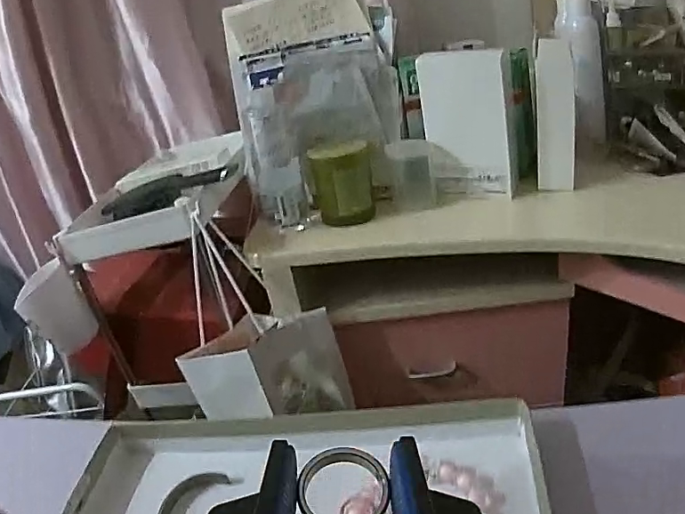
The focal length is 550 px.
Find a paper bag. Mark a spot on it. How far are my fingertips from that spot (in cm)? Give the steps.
Where the fingertips would meet: at (349, 471), depth ≈ 12.9 cm
Paper bag: at (268, 365), depth ≈ 63.9 cm
Ahead = object depth - fingertip depth = 63.9 - 12.9 = 51.0 cm
Right of the fingertips ≈ -9.1 cm
Down from the fingertips ≈ 1.6 cm
Straight-line distance = √(ahead² + right² + down²) = √(51.0² + (-9.1)² + 1.6²) = 51.8 cm
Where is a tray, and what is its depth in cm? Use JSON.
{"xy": [140, 461], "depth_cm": 37.9}
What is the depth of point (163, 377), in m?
0.753
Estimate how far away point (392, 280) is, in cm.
71.6
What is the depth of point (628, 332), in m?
0.852
